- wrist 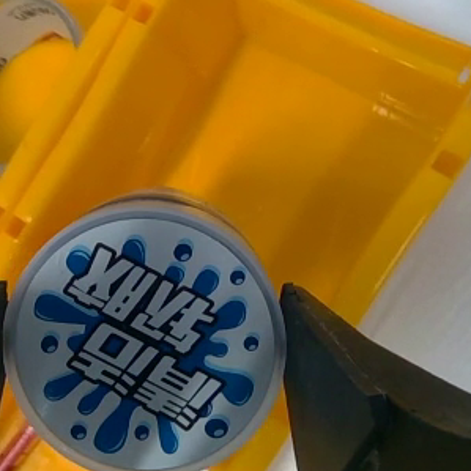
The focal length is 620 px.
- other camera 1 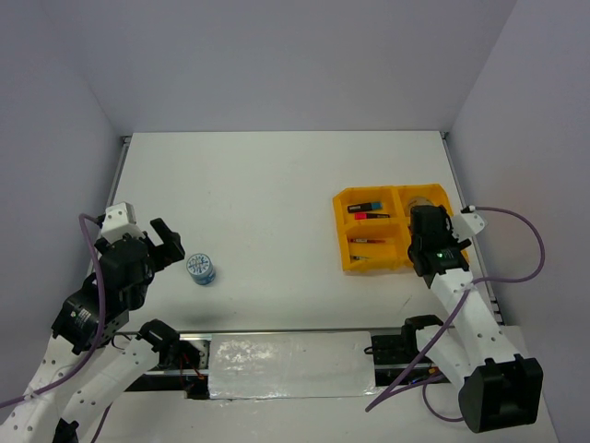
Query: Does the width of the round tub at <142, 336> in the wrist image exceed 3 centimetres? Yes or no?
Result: Yes.
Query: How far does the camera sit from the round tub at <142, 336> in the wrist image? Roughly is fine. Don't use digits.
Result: Thirteen centimetres.
